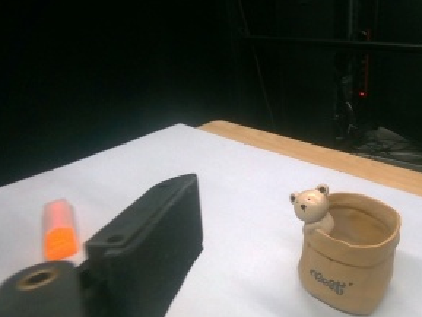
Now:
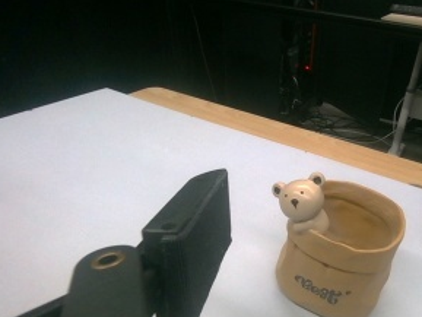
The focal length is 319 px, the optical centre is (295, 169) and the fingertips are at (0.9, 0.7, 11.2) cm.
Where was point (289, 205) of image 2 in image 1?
[300, 209]
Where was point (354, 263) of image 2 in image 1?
[351, 257]
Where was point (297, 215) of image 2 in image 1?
[306, 217]
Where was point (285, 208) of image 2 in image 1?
[297, 212]
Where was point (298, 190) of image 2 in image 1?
[307, 198]
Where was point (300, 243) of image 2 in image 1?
[311, 241]
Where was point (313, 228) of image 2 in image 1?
[319, 228]
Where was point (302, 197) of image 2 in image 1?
[309, 203]
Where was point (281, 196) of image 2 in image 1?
[294, 203]
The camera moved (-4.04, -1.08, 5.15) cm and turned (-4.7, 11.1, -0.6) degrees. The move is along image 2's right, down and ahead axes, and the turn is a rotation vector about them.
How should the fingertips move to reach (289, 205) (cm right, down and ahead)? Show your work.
In image 1: (300, 209)
Lens distortion: small
Without the rotation = (300, 209) rotated by (4.7, -11.1, 0.6) degrees = (237, 183)
Disparity in x = 237 - 289 = -52 px
Pixels from centre = 237 - 295 = -58 px
Depth = (focal length * move right - pixels from centre * move ahead) / disparity = (319 * (-4.04) - (-58) * 5.15) / (-52) = (-1288.76 - (-298.7)) / (-52) = -990.06 / (-52) = 19.0 cm
Right of the camera = (x - centre x) * depth / focal length = (289 - 295) * 19.0 / 319 = -0.4 cm
Down from the camera = (y - centre y) * depth / focal length = (205 - 169) * 19.0 / 319 = 2.1 cm
From the fingertips = (right, down, depth) - fingertips = (-0.4, 2.1, 19.0) - (0.9, 0.7, 11.2) = (-1.3, 1.4, 7.8) cm
Between the fingers? no
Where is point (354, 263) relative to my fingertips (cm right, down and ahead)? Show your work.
In image 1: (351, 257)
Lens distortion: small
Without the rotation = (351, 257) rotated by (4.7, -11.1, 0.6) degrees = (287, 229)
Disparity in x = 287 - 354 = -67 px
Pixels from centre = 287 - 295 = -8 px
Depth = (focal length * move right - pixels from centre * move ahead) / disparity = (319 * (-4.04) - (-8) * 5.15) / (-67) = (-1288.76 - (-41.2)) / (-67) = -1247.56 / (-67) = 18.6 cm
Right of the camera = (x - centre x) * depth / focal length = (354 - 295) * 18.6 / 319 = 3.4 cm
Down from the camera = (y - centre y) * depth / focal length = (263 - 169) * 18.6 / 319 = 5.5 cm
From the fingertips = (right, down, depth) - fingertips = (3.4, 5.5, 18.6) - (0.9, 0.7, 11.2) = (2.5, 4.8, 7.4) cm
Between the fingers? no
